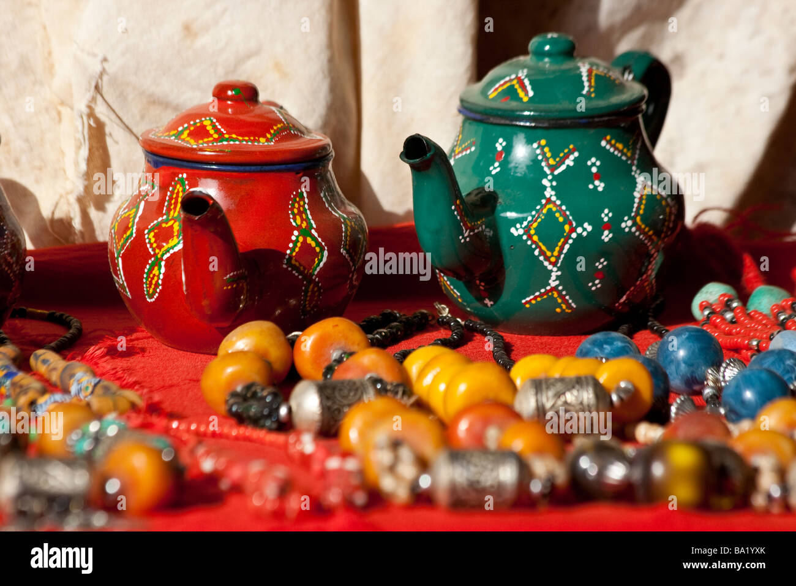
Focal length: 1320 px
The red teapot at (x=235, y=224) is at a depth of 82.7 cm.
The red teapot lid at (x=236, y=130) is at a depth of 83.3 cm.
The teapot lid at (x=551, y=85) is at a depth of 87.6 cm.
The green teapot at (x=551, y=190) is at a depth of 86.8 cm.
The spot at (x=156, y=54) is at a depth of 101.8 cm.
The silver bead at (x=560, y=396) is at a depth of 73.4 cm.
